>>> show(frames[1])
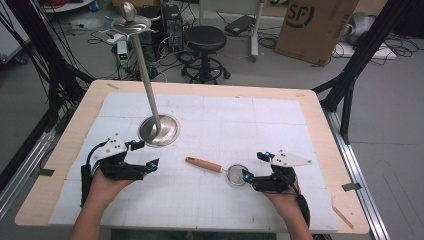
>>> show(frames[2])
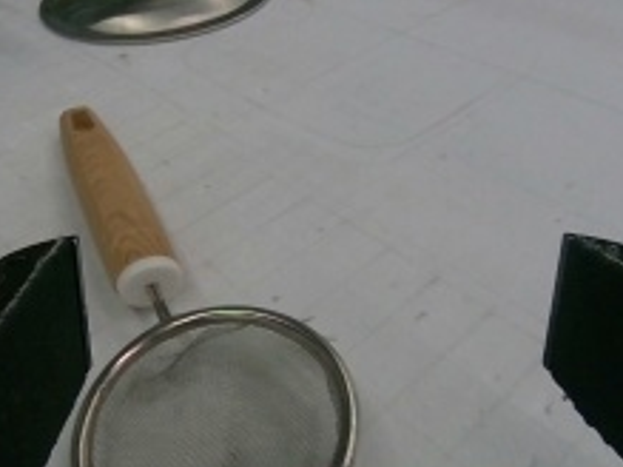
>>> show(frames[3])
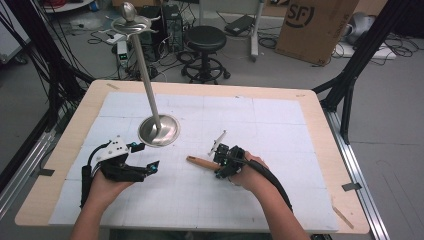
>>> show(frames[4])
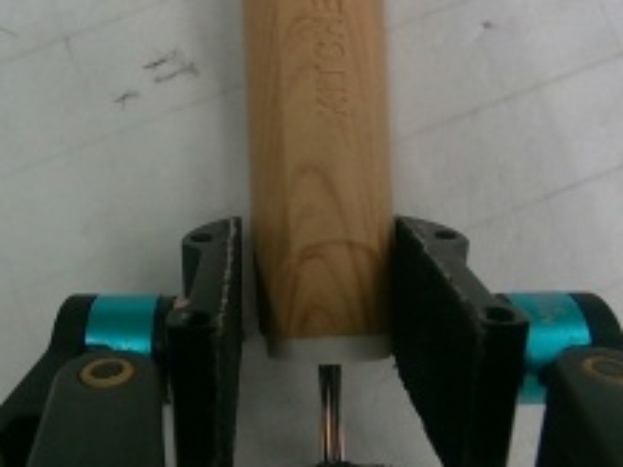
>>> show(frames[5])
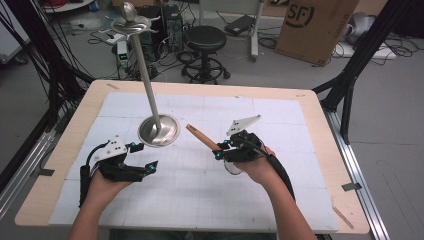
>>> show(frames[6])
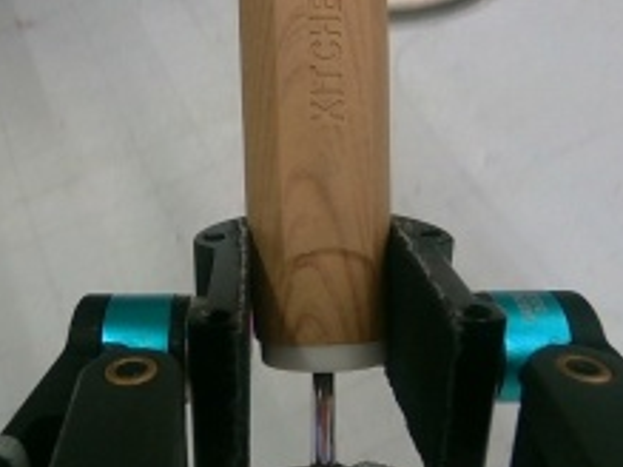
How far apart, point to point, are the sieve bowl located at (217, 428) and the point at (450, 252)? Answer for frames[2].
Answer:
Roughly 9.8 cm.
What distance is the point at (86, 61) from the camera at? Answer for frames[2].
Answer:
Its depth is about 32.3 cm.
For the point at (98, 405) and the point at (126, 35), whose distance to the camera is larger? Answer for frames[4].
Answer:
The point at (126, 35) sits farther back.
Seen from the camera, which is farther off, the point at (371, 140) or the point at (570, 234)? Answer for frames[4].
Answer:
I'd go with the point at (570, 234).
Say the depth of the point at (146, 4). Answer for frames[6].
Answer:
28.5 cm.
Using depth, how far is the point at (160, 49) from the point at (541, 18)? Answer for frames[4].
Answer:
7.2 cm
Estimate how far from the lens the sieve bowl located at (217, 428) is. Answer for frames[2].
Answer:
Approximately 16.2 cm.
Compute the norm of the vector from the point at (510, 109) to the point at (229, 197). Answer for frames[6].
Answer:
Roughly 11.5 cm in a straight line.
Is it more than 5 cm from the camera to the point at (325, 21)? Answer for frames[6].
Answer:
Yes.
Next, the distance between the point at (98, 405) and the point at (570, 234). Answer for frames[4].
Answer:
Roughly 9.4 cm.
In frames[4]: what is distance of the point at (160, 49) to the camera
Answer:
The depth is 11.2 cm.
